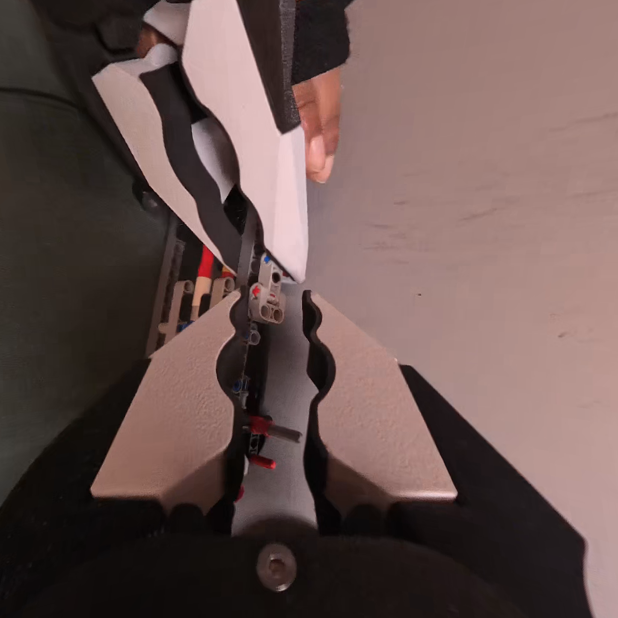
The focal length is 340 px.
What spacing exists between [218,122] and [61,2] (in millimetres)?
62

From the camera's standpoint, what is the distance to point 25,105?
136 millimetres

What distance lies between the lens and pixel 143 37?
0.435 feet

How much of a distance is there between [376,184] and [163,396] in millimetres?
170

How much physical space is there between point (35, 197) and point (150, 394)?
117mm

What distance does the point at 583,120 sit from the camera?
0.166m

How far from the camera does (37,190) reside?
137 mm

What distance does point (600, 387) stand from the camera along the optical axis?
0.145 meters

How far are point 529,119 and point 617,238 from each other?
67mm

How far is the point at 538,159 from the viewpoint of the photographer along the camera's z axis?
0.558ft

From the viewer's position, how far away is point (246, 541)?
50 mm

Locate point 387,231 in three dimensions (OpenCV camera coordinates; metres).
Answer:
(0.041, -0.041, 0.195)

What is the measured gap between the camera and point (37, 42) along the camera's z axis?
0.463ft

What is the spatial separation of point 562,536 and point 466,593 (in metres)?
0.128

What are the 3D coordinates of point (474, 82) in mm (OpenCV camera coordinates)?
(82, -114, 189)

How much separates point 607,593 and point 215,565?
0.163m

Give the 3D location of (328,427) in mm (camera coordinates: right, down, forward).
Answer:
(4, 26, 75)

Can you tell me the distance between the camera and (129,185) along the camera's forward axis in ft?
0.586
